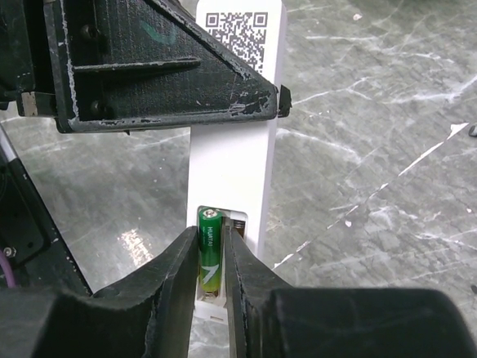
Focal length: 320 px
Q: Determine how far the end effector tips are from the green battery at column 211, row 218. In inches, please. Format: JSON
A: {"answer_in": 0.4}
